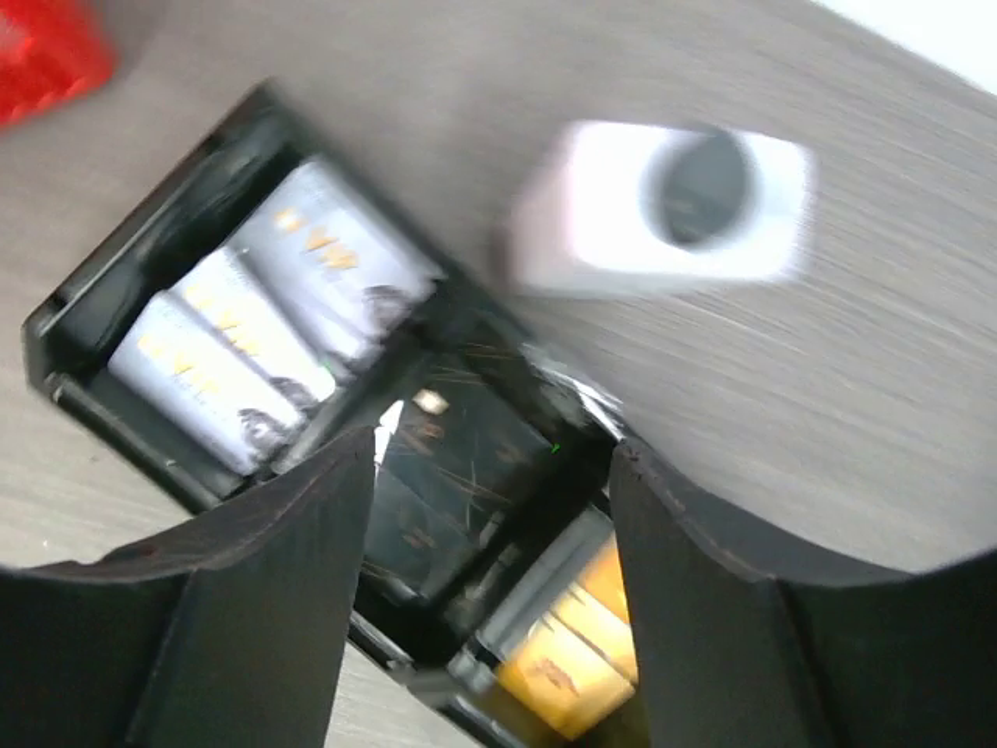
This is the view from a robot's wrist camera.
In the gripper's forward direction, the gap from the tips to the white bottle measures 81 millimeters.
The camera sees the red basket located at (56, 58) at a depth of 255 millimeters.
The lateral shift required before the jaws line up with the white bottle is 30 millimeters to the right.
